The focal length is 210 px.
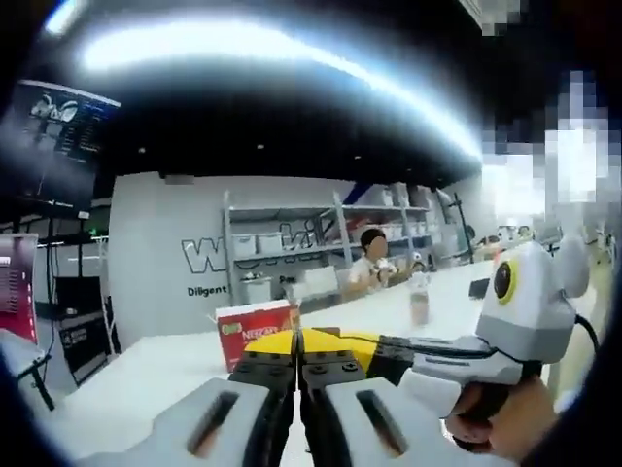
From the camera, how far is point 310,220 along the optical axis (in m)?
3.273

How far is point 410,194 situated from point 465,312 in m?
4.318

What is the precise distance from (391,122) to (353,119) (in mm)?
593

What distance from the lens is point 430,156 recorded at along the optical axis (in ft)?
10.605

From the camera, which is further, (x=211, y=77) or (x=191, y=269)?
(x=191, y=269)

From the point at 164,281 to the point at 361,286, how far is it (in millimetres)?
2311

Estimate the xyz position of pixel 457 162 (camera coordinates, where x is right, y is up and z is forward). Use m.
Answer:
(3.490, 1.677, 3.508)

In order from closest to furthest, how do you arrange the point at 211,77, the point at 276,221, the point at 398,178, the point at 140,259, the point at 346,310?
the point at 346,310
the point at 211,77
the point at 140,259
the point at 276,221
the point at 398,178

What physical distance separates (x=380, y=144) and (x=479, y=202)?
9.315 ft

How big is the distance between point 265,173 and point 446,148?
11.205 feet

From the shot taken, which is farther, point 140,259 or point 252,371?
point 140,259

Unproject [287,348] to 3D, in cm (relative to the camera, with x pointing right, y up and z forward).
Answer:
(-0.8, -4.9, 8.1)

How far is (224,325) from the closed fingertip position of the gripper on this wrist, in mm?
451

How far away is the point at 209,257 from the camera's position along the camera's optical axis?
2.491m

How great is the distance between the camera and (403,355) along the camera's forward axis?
3.22 inches

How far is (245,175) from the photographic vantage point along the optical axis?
2968 millimetres

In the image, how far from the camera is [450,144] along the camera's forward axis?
286.1 cm

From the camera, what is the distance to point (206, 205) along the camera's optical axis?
8.556 feet

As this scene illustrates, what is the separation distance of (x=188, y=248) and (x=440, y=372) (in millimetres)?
2806

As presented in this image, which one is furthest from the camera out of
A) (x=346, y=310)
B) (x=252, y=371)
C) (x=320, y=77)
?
(x=320, y=77)

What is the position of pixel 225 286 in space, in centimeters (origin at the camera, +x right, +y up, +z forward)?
(-103.1, -65.6, 250.6)

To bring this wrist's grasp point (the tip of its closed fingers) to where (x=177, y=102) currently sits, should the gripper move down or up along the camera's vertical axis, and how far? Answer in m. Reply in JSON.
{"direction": "up", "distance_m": 1.362}

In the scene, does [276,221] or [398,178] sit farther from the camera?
[398,178]

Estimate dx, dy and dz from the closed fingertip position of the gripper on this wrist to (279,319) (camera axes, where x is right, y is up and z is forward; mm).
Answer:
(-69, -184, 422)

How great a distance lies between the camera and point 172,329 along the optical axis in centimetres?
203.0

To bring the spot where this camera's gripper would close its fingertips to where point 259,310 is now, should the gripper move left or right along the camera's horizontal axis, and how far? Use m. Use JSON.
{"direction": "left", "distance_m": 0.122}

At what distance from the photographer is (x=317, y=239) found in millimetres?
3229
